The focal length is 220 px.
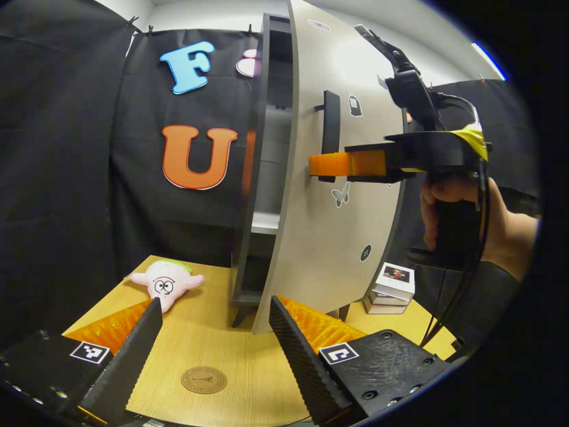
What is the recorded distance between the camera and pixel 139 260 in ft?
2.690

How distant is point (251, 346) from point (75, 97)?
107.4 centimetres

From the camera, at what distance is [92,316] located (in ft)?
1.107

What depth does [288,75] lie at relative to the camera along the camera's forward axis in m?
0.650

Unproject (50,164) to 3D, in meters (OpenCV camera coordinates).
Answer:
(-0.752, -0.187, 0.388)

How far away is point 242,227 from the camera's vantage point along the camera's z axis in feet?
1.477

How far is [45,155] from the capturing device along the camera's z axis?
358mm

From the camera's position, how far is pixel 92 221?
634 millimetres

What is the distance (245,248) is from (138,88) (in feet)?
3.064

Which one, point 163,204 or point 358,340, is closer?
point 358,340

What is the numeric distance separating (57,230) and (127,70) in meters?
0.892

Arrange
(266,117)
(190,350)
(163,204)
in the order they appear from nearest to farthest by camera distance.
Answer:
(190,350) < (266,117) < (163,204)

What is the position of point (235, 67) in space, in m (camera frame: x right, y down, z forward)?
(-0.171, -0.770, 0.793)

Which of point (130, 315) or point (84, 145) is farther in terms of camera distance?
point (84, 145)

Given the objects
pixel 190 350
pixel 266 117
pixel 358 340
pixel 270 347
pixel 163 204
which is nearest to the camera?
pixel 358 340

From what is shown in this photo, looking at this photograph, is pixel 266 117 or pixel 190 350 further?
pixel 266 117

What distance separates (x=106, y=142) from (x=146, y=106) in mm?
253

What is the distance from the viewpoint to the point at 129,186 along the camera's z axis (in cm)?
73.9

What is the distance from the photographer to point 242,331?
1.611 feet

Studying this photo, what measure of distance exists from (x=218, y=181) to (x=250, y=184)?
46.6cm

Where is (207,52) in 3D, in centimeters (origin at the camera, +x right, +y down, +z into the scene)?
(-30.0, -88.5, 73.7)

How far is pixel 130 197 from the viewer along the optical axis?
0.760m

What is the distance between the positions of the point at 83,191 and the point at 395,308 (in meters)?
1.271
